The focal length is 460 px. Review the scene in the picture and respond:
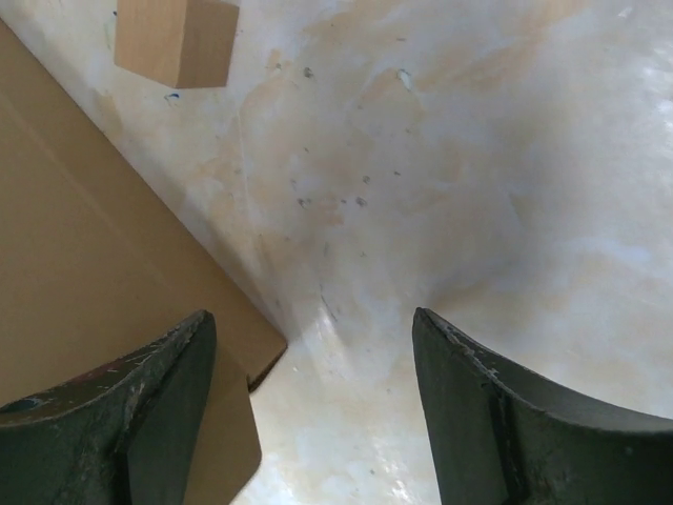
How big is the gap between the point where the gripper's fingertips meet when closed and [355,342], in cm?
2.7

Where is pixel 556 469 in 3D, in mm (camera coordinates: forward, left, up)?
(60, -29, -29)

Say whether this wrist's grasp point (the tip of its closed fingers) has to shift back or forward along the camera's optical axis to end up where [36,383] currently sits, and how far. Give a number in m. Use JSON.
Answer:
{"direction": "back", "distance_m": 0.022}

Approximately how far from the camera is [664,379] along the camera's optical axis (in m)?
0.132

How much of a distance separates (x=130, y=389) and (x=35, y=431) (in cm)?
2.9

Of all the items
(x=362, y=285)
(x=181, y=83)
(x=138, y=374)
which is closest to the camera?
(x=138, y=374)

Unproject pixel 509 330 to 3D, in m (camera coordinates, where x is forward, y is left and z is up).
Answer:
(0.145, -0.055, -0.025)

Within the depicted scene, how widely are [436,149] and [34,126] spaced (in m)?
0.139

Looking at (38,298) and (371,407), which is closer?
(38,298)

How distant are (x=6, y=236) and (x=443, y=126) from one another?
13.7 cm

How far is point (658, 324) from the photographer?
0.420 ft

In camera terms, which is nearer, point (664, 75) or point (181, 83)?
point (664, 75)

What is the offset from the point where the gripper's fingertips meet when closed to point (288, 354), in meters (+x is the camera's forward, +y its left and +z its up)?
(0.034, 0.012, -0.019)

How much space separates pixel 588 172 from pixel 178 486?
0.432ft

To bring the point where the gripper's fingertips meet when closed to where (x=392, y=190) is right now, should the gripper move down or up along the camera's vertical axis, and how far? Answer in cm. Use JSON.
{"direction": "up", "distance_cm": 4.1}

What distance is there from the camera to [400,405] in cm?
17.1

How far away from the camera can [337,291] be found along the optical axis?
0.537 feet

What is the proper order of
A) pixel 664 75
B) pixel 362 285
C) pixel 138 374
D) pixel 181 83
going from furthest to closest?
pixel 362 285 > pixel 181 83 > pixel 664 75 > pixel 138 374

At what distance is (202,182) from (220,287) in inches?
1.58

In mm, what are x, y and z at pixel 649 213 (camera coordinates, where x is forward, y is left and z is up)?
(120, -82, 10)

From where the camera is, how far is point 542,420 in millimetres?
66

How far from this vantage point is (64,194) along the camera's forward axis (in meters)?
0.152

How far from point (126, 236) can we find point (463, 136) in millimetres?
115

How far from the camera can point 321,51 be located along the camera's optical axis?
13.7 cm

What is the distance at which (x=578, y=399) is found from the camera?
0.268 ft

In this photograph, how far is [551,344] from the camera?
0.463 ft

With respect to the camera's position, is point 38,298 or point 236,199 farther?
point 236,199
